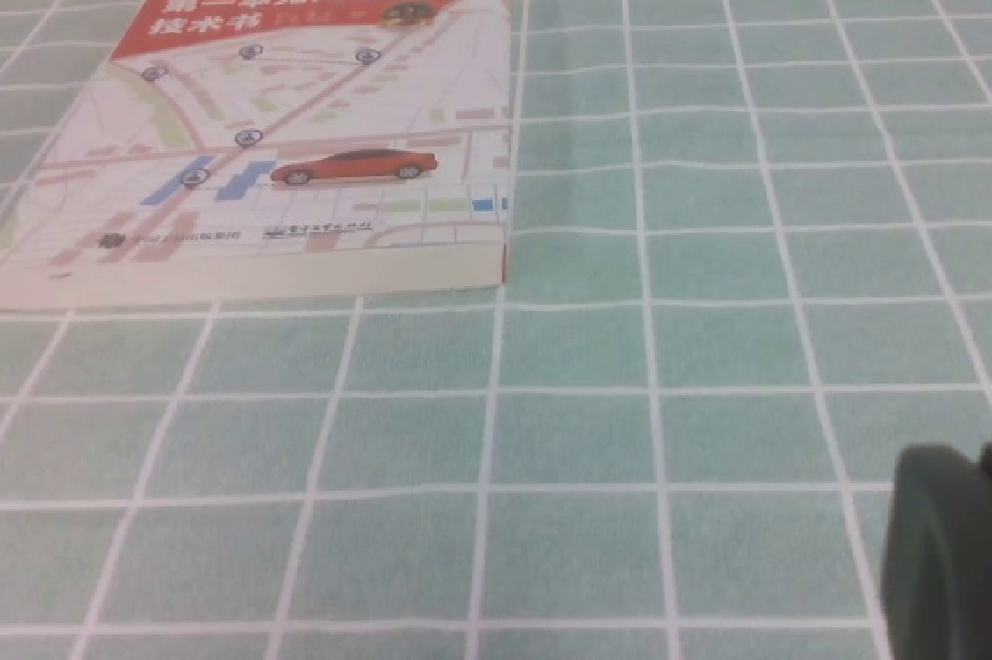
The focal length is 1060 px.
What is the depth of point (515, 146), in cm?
41.9
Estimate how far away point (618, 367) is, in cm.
32.2
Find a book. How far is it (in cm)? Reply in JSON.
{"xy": [290, 130], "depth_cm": 42.9}
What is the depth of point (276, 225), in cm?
37.4
